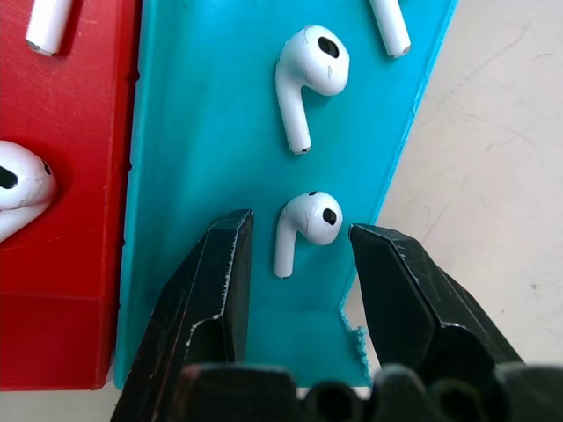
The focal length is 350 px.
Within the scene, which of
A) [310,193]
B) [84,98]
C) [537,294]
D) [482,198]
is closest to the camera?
[84,98]

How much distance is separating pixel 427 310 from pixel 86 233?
87 mm

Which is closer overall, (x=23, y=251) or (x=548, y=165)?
(x=23, y=251)

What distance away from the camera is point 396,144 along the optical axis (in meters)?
0.107

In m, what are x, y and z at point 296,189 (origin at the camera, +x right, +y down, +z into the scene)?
(0.006, -0.006, 0.103)

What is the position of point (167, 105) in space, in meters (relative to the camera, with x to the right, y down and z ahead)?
(-0.027, -0.026, 0.086)

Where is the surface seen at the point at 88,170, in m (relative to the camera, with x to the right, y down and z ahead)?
(-0.048, -0.010, 0.088)

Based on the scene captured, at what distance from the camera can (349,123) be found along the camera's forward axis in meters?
0.099

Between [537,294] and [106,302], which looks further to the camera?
[537,294]

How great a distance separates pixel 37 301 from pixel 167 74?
7.5 centimetres

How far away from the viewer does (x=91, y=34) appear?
3.04 inches

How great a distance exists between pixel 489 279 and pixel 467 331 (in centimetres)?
9.9

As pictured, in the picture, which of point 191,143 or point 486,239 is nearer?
point 191,143

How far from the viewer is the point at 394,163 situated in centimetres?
11.0

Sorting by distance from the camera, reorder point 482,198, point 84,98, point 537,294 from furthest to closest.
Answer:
point 537,294, point 482,198, point 84,98

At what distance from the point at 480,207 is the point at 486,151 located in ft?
0.070

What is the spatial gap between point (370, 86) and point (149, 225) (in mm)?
72

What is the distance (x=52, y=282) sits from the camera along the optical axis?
0.326 feet

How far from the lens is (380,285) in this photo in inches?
3.31

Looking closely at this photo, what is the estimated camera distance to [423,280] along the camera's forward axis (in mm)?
68

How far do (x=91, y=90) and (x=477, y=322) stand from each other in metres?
0.096

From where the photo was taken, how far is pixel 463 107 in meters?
0.109

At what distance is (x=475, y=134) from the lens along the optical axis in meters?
0.114
